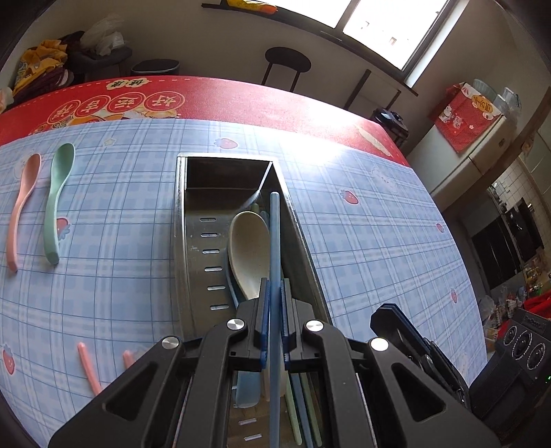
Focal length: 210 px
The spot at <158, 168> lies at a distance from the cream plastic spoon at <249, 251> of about 6 in.
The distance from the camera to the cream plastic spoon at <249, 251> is 6 in.
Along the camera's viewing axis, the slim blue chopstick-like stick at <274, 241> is 5 in out.
